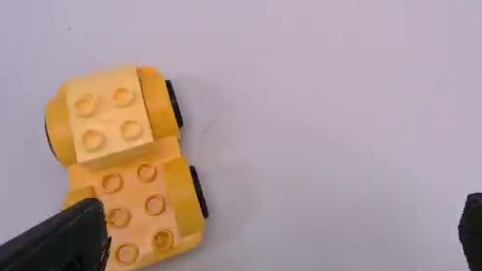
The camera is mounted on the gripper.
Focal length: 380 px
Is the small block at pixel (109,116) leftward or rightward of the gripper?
Left.

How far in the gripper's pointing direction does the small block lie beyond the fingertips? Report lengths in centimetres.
Around 7 cm.

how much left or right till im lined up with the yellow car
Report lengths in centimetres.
Left: 7 cm.

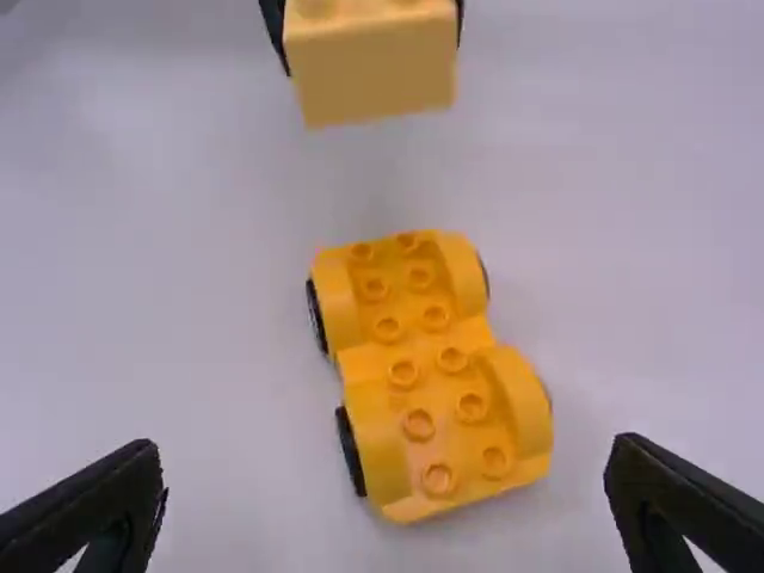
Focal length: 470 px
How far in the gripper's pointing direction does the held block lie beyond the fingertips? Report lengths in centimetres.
Around 3 cm.

